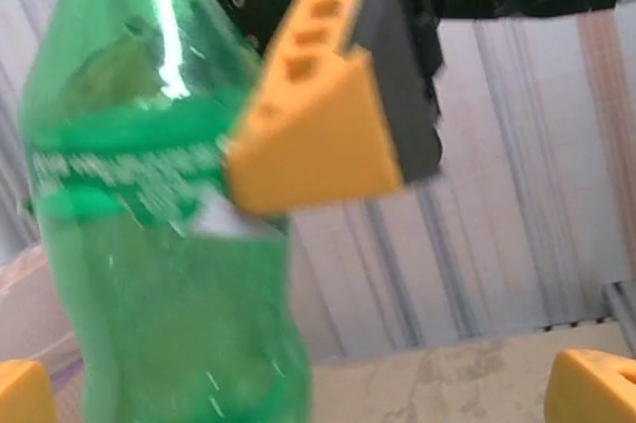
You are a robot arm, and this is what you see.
Q: Report the distance the green bottle lies ahead of the fingertips along the gripper's heading. Answer in millimeters. Roughly is fine.
A: approx. 35 millimeters
Q: On which side, left or right, of the fingers is the green bottle?
A: left
